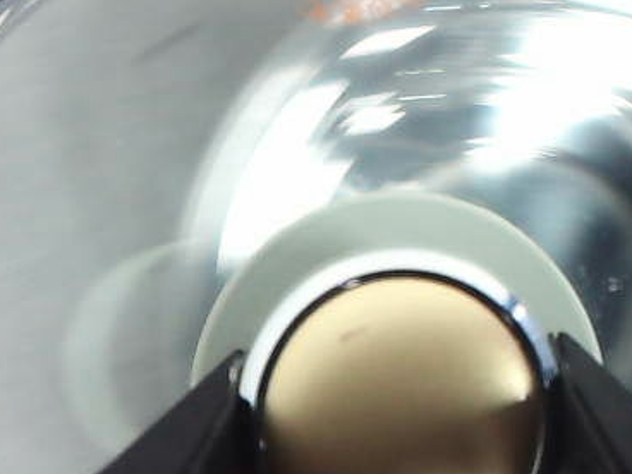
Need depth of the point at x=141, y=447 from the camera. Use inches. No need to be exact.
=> 4
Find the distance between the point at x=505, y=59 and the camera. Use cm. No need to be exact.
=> 18
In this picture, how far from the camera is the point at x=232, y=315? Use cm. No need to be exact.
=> 14
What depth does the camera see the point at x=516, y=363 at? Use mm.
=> 108
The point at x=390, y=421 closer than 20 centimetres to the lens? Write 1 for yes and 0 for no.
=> 1
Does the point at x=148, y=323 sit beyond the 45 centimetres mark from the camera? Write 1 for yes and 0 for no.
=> 0
